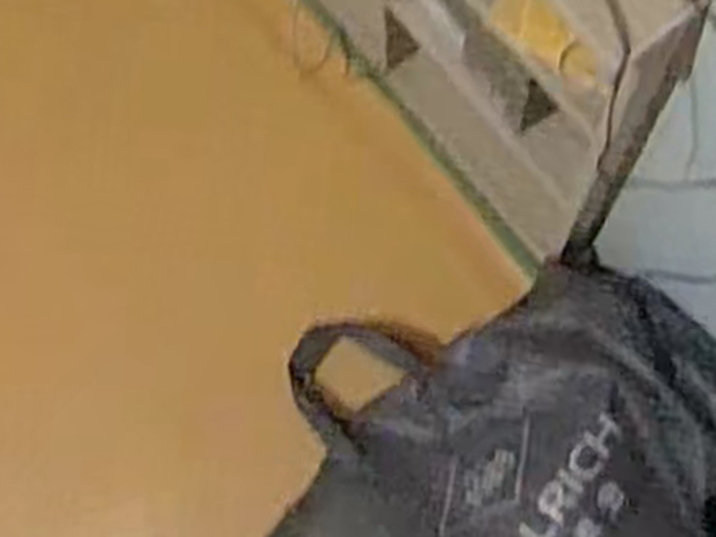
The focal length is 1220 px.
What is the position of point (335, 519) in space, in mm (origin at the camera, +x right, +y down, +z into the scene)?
(-27, 321, 1564)

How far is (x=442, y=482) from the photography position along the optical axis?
59.97 inches

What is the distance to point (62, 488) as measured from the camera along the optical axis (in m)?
1.640

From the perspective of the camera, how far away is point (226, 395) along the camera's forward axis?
169.0 centimetres

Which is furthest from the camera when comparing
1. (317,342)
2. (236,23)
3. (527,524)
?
(236,23)

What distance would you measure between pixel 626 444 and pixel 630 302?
17.7cm

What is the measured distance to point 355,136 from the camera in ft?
5.964

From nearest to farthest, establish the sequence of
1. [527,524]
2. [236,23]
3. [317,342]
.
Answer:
[527,524] → [317,342] → [236,23]

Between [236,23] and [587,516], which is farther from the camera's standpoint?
[236,23]

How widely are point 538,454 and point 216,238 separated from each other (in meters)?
0.682

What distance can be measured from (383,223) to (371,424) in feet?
1.211

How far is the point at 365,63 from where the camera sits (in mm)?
1755

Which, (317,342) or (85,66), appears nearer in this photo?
(317,342)

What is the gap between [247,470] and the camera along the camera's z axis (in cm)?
160.8

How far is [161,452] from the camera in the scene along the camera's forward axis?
164.6 centimetres

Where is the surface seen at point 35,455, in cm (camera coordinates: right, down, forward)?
(-42.6, 24.8, 164.5)

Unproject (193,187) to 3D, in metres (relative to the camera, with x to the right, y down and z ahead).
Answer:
(-0.253, -0.125, 1.909)

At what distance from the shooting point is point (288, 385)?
1.643 meters

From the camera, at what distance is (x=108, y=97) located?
190.0 centimetres

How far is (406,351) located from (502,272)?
9.66 inches

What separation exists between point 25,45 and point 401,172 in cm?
60.3

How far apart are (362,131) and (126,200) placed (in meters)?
0.397
